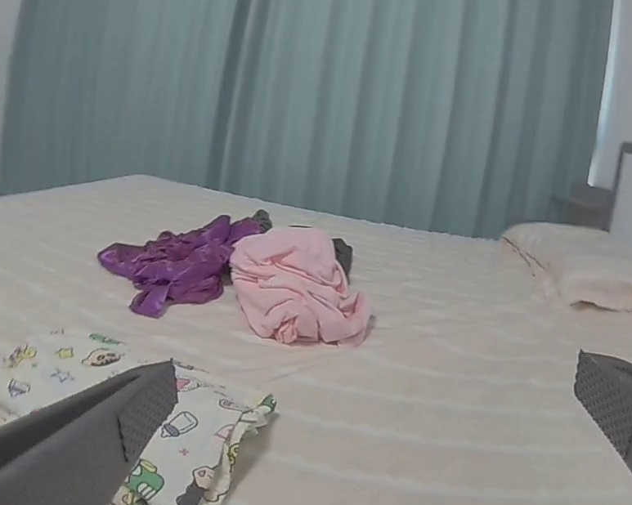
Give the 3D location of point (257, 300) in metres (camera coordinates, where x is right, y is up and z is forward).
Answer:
(-0.096, -0.079, 0.703)

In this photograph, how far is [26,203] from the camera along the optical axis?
3.580ft

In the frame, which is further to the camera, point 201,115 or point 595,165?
point 201,115

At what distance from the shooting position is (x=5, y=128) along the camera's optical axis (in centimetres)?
224.8

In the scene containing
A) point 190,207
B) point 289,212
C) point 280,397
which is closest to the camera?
point 280,397

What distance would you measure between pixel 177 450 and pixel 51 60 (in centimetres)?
254.3

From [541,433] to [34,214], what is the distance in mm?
1190

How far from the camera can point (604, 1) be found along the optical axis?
1.42 meters

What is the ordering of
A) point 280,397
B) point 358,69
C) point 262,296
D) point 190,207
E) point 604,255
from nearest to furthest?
point 280,397
point 262,296
point 604,255
point 190,207
point 358,69

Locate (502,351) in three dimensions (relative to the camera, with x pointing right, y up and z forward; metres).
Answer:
(0.304, -0.175, 0.670)

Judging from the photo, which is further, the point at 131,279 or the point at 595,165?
the point at 595,165

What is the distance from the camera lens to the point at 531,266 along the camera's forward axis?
1.14 meters

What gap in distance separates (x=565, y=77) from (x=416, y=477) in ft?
6.02

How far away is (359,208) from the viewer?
1.91 m

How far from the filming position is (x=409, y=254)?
4.036 feet

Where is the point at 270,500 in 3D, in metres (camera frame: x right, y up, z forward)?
(-0.045, -0.229, 0.375)

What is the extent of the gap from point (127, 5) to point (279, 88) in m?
1.00

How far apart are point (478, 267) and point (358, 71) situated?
1.07 m

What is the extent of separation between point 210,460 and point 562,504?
1.122 ft

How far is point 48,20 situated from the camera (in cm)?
202.4

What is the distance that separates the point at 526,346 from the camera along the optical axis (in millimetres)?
688

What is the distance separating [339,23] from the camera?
66.96 inches

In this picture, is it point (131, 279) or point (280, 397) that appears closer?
point (280, 397)
